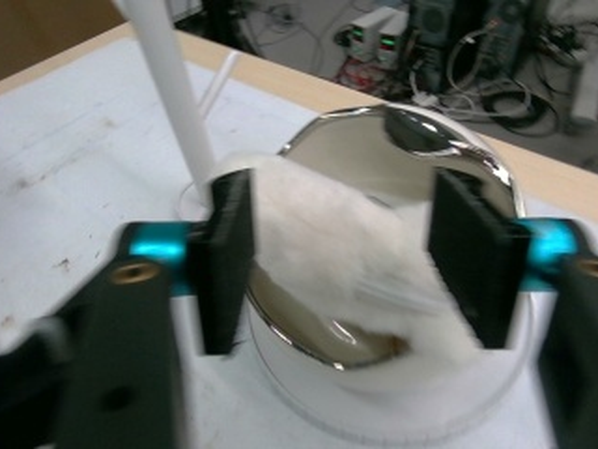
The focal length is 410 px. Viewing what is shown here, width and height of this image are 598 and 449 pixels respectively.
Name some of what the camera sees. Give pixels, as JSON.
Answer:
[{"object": "white cloth", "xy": [335, 253]}]

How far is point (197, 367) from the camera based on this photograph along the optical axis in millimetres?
235

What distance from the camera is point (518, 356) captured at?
0.21 meters

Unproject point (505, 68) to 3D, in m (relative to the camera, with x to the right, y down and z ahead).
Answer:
(0.750, -0.566, 1.445)

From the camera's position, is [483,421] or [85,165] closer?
[483,421]

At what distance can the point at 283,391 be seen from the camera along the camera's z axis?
0.695 feet

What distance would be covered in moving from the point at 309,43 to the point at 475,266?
1972 millimetres

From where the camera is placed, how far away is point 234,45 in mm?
1390

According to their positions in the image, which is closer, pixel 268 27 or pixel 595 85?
pixel 595 85

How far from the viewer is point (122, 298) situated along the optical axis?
0.07 metres

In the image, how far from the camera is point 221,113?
40.5 centimetres

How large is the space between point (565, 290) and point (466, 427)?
0.522ft

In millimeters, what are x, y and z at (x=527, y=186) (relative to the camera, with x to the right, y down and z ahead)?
(177, -30, 308)

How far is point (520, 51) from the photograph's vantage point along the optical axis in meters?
1.43

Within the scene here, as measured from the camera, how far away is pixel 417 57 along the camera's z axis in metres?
1.45

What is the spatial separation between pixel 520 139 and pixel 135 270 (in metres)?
1.43

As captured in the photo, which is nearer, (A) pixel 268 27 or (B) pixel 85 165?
(B) pixel 85 165

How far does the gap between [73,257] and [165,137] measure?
0.468ft
